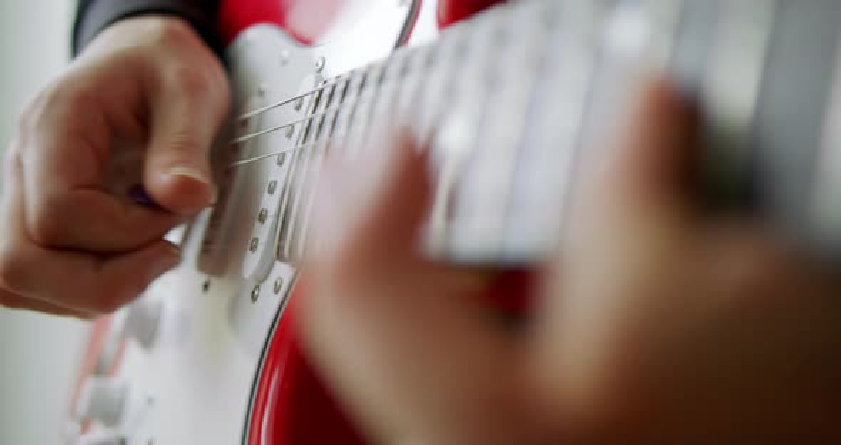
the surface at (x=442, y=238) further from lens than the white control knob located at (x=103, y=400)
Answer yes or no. no
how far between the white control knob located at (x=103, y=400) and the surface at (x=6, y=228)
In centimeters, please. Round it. 8
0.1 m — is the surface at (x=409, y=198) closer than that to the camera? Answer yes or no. no
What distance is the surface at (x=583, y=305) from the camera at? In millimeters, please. 156
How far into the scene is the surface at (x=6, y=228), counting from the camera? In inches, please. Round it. 13
